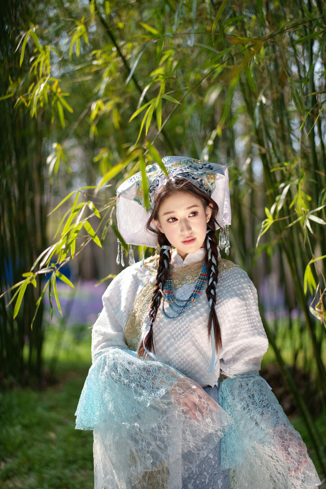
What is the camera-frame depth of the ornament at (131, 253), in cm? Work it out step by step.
Edges: (129, 245), (132, 265)
Real size across the line of sight ~ 5.7 cm
Apparent size = sqrt((132 - 129)**2 + (265 - 245)**2) = 20 px
Focal length ~ 680 px
Distance = focal length * real size / apparent size = 680 * 5.7 / 20 = 193.8 cm
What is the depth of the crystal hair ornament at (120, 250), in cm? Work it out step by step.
Edges: (118, 238), (121, 264)
Real size across the line of sight ~ 7.6 cm
Apparent size = sqrt((121 - 118)**2 + (264 - 238)**2) = 26 px
Distance = focal length * real size / apparent size = 680 * 7.6 / 26 = 198.8 cm
